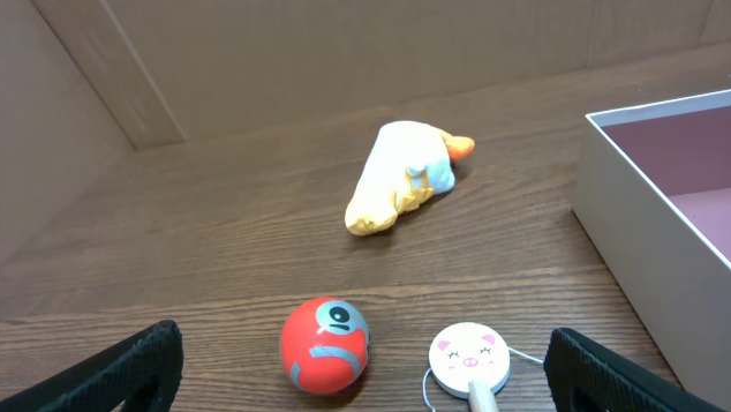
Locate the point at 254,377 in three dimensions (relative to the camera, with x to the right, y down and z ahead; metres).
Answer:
(-0.081, 0.125, 0.270)

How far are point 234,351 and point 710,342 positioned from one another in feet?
0.972

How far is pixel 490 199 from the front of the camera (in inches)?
14.41

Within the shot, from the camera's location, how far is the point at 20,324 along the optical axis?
376mm

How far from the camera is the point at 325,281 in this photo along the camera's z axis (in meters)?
0.330

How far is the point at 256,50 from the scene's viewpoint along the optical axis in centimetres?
56.2

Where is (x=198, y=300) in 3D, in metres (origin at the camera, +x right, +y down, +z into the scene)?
(-0.155, 0.088, 0.346)

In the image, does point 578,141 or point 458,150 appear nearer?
point 458,150

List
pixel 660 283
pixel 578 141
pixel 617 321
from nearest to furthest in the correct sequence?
1. pixel 660 283
2. pixel 617 321
3. pixel 578 141

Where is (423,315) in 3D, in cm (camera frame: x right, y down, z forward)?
(4.3, 8.2, 27.9)

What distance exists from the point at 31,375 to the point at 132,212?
23.7 centimetres

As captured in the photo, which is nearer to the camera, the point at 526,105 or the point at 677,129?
the point at 677,129

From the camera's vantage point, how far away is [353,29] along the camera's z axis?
1.750 ft

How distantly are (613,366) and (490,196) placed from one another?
0.309 m

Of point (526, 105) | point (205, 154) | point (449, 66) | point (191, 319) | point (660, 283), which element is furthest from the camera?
point (205, 154)

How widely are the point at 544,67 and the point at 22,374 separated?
700 mm

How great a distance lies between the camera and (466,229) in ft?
1.120

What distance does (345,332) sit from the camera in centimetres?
22.4

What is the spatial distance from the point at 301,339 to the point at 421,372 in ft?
0.277

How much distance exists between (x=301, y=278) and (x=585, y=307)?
226mm

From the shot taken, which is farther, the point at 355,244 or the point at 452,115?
the point at 452,115

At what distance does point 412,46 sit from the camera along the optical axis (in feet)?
1.779

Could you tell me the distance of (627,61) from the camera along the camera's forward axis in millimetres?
531
